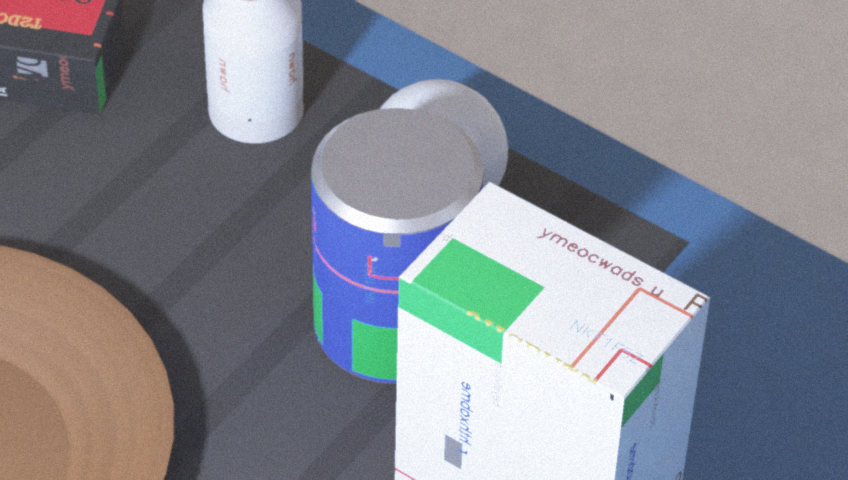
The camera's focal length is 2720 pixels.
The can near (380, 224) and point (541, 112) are 0.7 feet apart.
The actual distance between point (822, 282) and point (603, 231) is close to 0.3 feet.
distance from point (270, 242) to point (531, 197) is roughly 0.4 feet
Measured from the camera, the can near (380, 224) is 3.8 feet away.
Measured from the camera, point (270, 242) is 4.2 feet away.
